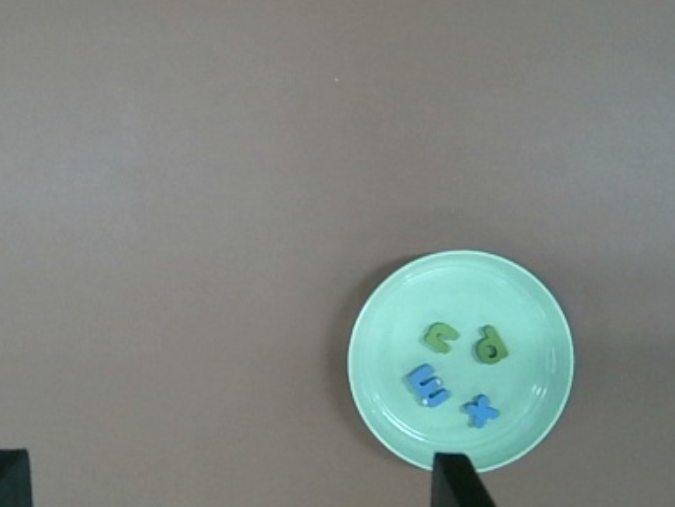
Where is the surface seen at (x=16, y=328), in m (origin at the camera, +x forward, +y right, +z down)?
(0.608, -0.299, 0.071)

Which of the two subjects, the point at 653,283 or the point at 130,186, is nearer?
the point at 130,186

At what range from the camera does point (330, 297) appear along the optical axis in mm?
630

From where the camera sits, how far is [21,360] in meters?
0.610

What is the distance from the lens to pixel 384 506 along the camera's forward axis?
0.644 metres

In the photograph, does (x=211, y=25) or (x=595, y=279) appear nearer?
(x=211, y=25)

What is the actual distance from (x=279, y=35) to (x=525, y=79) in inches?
8.97

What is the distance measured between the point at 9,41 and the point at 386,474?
53.2 cm

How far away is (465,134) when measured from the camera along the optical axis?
0.632 m

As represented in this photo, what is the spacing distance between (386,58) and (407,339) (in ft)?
0.843

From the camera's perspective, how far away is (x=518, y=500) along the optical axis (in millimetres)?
653

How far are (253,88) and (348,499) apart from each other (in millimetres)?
390

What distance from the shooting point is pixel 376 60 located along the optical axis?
622mm

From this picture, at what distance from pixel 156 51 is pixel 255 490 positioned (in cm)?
41.6

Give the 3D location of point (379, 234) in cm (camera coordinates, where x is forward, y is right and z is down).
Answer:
(63.1, 3.7, -1.8)

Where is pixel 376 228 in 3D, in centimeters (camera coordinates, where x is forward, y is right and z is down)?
(63.0, 3.4, -2.3)

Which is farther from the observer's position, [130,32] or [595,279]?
[595,279]

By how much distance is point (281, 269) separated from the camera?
0.625 m

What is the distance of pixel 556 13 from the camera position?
24.90 inches

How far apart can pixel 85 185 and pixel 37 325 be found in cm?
13.8

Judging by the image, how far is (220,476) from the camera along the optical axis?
63.0 cm
